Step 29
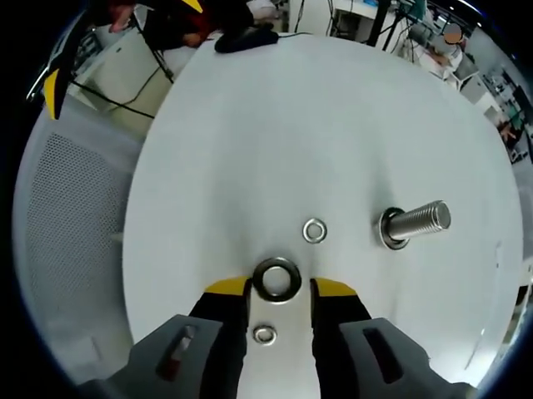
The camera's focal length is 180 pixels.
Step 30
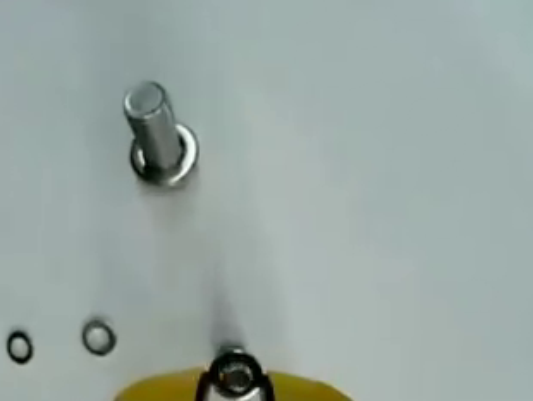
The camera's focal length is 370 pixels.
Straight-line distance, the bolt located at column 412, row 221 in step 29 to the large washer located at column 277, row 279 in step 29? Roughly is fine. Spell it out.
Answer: one hundred one millimetres
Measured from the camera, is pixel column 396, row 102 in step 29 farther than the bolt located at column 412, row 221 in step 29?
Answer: yes
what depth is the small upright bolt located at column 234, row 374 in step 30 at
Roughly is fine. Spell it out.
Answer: one hundred seventeen millimetres
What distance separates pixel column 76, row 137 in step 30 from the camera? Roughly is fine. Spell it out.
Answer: one hundred ninety-seven millimetres
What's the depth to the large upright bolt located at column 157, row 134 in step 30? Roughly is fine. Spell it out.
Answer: one hundred forty-five millimetres
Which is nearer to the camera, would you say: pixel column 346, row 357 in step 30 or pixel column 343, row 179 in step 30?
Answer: pixel column 346, row 357 in step 30
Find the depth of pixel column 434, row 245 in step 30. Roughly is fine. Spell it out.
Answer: two hundred two millimetres
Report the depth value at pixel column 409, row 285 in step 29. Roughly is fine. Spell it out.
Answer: one hundred eleven millimetres
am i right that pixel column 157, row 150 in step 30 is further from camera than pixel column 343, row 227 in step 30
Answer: no
